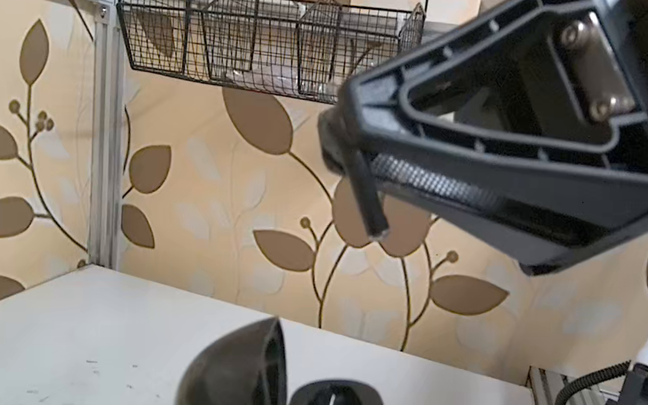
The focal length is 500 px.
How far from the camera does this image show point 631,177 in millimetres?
115

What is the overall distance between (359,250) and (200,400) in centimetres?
68.5

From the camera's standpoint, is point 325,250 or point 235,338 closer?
point 235,338

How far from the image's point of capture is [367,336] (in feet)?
2.564

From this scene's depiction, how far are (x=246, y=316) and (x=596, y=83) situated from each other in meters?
0.657

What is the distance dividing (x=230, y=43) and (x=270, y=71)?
3.44 inches

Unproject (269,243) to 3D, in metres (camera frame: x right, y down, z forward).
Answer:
(-0.087, 0.064, 0.814)

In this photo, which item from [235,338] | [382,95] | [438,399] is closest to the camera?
[235,338]

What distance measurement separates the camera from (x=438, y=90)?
0.133m

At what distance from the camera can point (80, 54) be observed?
0.792m

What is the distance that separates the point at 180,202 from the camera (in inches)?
33.66

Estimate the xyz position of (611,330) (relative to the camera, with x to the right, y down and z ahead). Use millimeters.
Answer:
(399, 166, 673)

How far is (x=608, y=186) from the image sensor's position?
0.385 ft

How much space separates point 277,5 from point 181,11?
0.462 feet

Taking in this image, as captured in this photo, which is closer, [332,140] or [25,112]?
[332,140]

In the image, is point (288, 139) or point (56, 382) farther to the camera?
point (288, 139)

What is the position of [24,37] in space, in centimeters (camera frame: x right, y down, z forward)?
(-40.4, -20.7, 69.4)

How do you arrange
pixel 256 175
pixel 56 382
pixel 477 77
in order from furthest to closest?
pixel 256 175, pixel 56 382, pixel 477 77

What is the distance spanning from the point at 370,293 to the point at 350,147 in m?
0.671

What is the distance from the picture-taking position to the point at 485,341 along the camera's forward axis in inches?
28.57

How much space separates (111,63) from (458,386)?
0.703 m

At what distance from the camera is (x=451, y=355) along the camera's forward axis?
74.4cm

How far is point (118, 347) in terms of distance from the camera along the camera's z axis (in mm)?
606
